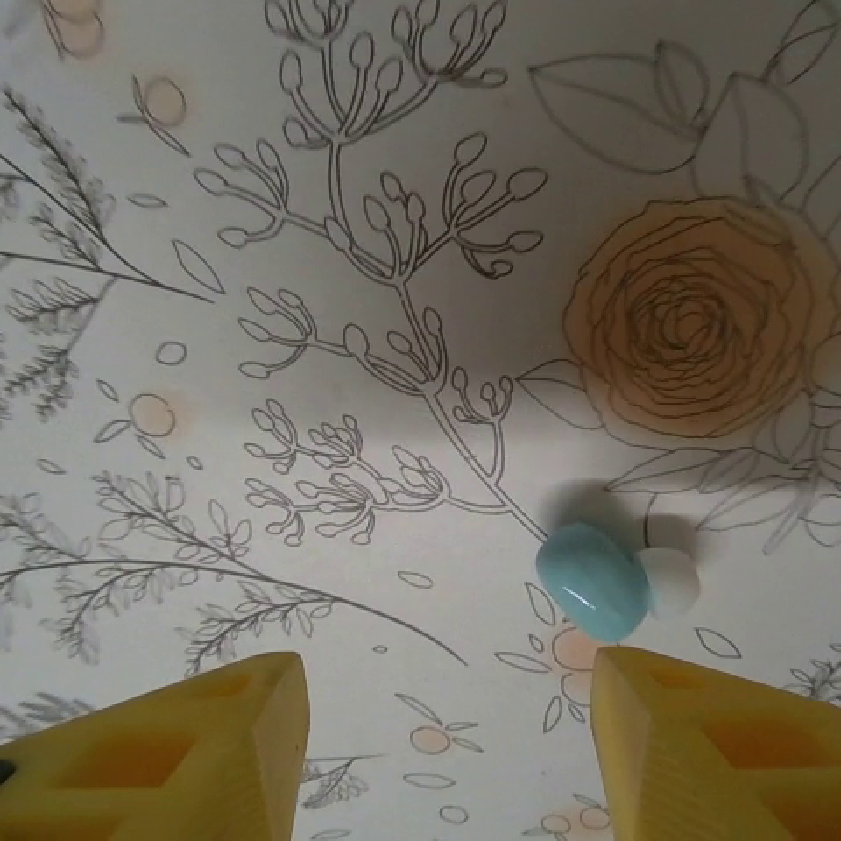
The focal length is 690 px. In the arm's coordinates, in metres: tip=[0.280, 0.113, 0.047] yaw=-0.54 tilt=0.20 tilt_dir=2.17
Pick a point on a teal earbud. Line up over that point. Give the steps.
Teal earbud: at (593, 584)
Spot straight below the gripper: (482, 544)
Offset right in the image ≈ 0.019 m
Offset up in the image ≈ 0.001 m
Image right, in the arm's axes = (cos(yaw), sin(yaw)) = (cos(-0.54), sin(-0.54)) = (0.858, -0.514)
Image up, in the arm's axes = (-sin(yaw), cos(yaw)) = (0.514, 0.858)
Move = offset right × image right + offset up × image up = 0.019 × (0.858, -0.514) + 0.001 × (0.514, 0.858) = (0.017, -0.009) m
Goal = tip + move = (0.280, 0.113) + (0.017, -0.009) = (0.297, 0.104) m
Length of the move = √(0.017² + (-0.009)²) = 0.019 m
Lined up already (within 0.02 m)? 0.019 < 0.02, so yes
